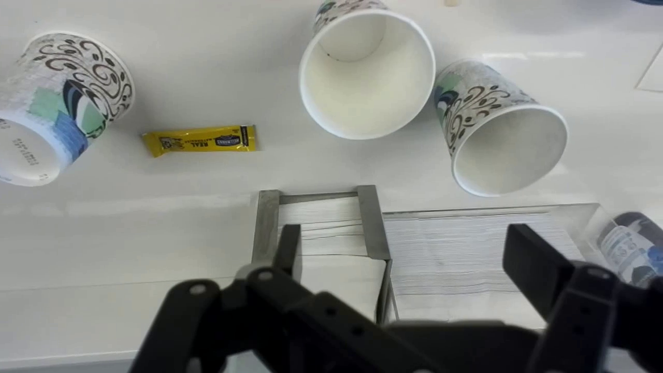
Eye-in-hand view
[request] Looking at this photo, what's the depth of pixel 517,305 (mm)?
[reply] 428
[request] What distance is pixel 581,54 from the camera at (mm)?
[reply] 366
[request] How far does pixel 181,304 lie from the point of view of this shot (mm)?
[reply] 96
[request] Along the viewing direction, how far away is pixel 532,67 (mm)?
[reply] 371
[request] Report the depth value at pixel 277,24. Answer in mm.
[reply] 328
